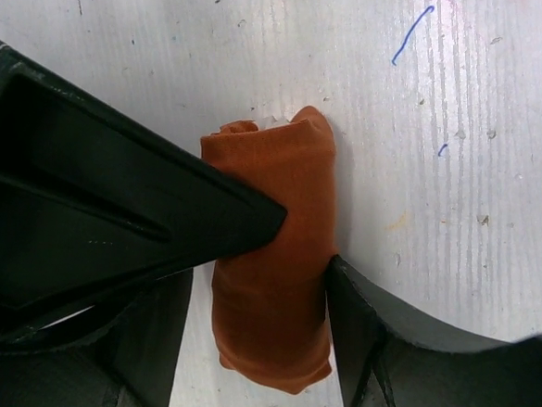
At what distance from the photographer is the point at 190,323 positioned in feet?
0.56

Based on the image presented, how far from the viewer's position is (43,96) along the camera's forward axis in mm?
75

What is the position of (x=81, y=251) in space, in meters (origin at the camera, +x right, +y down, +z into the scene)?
(-0.048, 0.012, 0.092)

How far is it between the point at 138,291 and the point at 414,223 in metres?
0.10

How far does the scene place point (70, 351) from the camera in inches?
2.31

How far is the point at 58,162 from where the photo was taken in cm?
8.2

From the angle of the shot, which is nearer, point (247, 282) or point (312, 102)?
point (247, 282)

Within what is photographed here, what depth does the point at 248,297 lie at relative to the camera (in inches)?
4.93

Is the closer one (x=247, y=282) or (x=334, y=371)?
(x=247, y=282)

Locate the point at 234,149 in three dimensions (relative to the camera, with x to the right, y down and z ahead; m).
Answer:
(-0.011, -0.016, 0.109)

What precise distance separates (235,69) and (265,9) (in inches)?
1.01

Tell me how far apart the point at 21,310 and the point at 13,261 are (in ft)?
0.04

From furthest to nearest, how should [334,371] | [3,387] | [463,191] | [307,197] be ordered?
1. [334,371]
2. [463,191]
3. [307,197]
4. [3,387]

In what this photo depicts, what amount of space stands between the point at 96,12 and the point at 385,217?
15.4 centimetres

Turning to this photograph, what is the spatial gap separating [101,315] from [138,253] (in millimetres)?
19

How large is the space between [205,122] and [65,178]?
79mm

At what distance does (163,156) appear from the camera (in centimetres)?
9.2

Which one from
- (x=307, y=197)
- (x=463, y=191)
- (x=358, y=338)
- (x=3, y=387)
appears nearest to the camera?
(x=3, y=387)

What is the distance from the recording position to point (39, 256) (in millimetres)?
88

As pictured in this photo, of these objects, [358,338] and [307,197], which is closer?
[358,338]

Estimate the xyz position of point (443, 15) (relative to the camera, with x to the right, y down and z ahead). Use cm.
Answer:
(6.3, -6.8, 12.8)

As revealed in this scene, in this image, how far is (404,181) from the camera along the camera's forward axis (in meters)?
0.14

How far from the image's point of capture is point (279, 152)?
0.360ft
